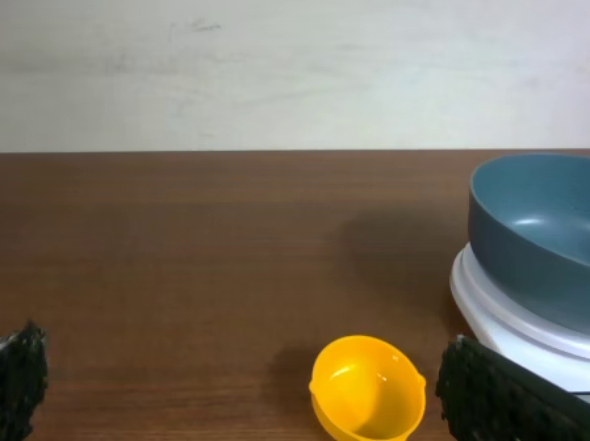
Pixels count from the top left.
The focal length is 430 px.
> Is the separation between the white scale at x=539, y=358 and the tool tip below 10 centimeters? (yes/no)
no
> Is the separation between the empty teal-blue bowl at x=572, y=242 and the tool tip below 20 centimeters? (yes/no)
no
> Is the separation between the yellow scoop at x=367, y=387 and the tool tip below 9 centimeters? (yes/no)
no
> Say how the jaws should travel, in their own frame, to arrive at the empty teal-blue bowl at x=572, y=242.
right 26.9 centimeters / down 11.0 centimeters / forward 23.4 centimeters
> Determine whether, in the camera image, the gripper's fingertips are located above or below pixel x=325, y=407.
above
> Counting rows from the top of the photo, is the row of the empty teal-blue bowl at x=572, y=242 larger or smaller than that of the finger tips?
smaller
